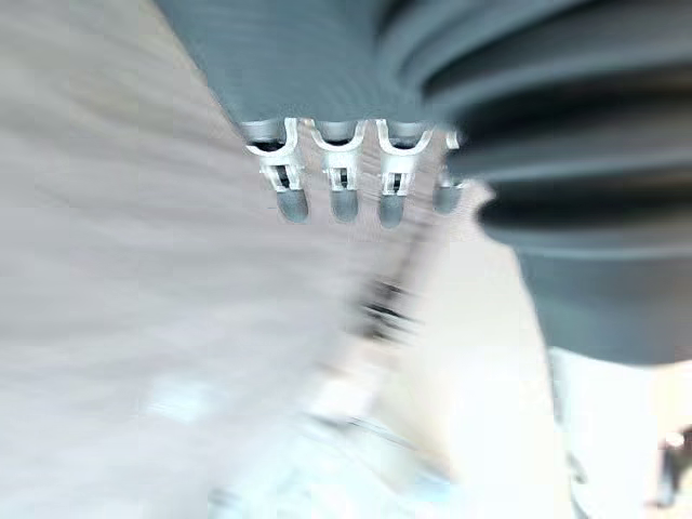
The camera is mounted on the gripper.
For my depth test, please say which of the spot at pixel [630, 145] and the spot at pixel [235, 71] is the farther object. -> The spot at pixel [235, 71]
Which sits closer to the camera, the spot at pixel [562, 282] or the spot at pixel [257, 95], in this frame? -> The spot at pixel [257, 95]
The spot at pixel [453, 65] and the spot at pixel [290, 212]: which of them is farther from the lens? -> The spot at pixel [290, 212]
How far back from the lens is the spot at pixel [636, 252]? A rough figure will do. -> Approximately 0.07 m
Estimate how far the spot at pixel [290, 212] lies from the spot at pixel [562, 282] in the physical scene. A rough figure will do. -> Approximately 0.11 m
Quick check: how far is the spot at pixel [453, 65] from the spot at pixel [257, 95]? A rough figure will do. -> Approximately 0.05 m
